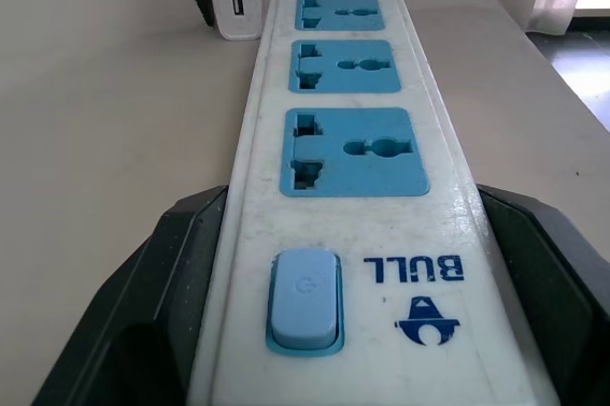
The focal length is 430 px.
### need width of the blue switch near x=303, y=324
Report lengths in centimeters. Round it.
1 cm

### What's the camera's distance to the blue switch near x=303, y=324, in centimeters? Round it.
6 cm

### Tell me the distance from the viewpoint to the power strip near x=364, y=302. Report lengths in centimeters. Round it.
7 cm

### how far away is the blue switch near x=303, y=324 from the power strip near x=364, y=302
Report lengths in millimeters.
12 mm

